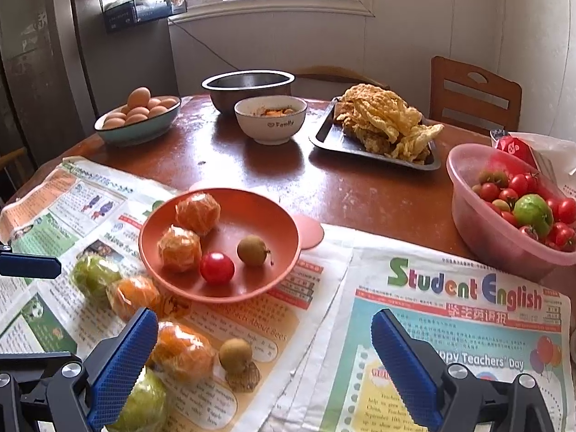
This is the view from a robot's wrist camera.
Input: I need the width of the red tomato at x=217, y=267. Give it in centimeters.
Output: Around 2.9 cm
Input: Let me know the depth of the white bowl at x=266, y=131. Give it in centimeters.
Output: Around 39.3 cm
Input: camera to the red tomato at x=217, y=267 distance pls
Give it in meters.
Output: Around 0.223 m
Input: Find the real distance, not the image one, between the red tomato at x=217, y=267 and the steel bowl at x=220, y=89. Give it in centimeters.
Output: Around 38.0 cm
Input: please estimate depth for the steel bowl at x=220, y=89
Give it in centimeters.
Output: Around 46.1 cm
